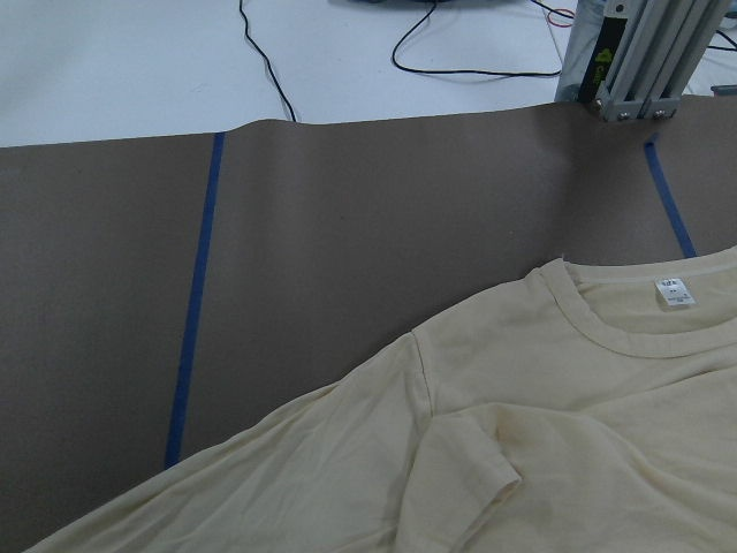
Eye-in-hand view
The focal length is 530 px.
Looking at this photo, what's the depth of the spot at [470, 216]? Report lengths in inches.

18.0 in.

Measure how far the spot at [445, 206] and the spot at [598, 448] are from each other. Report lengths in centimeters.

22.4 cm.

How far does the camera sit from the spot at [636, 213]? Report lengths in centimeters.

44.7 cm.

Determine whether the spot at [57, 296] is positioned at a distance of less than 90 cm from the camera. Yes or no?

Yes.

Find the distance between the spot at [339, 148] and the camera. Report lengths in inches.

19.9 in.

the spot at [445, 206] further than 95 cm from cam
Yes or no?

No.

